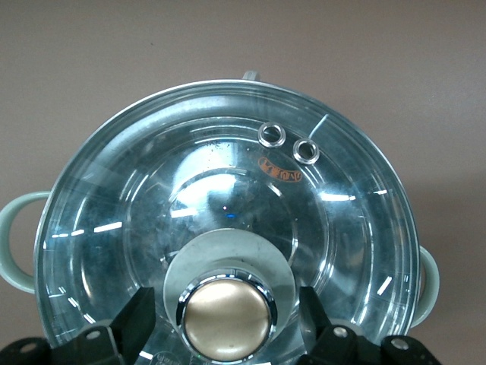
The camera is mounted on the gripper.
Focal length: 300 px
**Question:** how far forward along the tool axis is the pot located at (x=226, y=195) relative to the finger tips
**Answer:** The forward distance from the fingertips along the gripper's axis to the pot located at (x=226, y=195) is 0.020 meters.

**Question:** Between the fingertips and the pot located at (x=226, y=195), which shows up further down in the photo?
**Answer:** The fingertips are further down in the photo.

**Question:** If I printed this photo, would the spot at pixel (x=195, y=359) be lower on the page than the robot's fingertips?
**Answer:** Yes.

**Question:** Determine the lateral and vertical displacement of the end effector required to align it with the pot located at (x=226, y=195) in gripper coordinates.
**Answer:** The in-plane displacement from the gripper axis to the pot located at (x=226, y=195) amounts to 0.001 meters left and 0.055 meters up.

